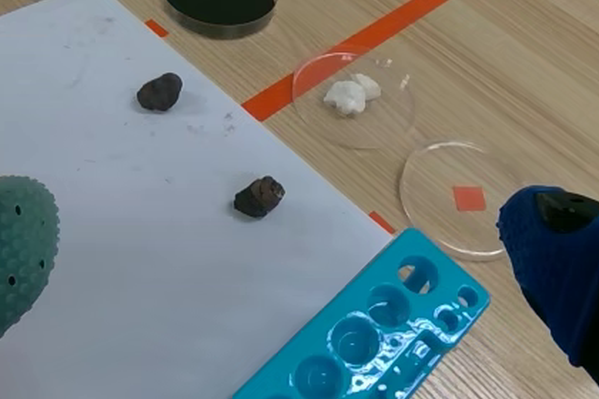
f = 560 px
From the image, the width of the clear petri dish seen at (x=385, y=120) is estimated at 3.6 inches.
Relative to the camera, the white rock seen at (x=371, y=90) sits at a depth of 15.8 inches.
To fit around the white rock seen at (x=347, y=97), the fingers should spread 1.1 inches.
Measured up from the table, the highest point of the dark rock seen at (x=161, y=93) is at 0.8 inches.
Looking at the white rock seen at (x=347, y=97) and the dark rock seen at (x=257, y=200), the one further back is the white rock.
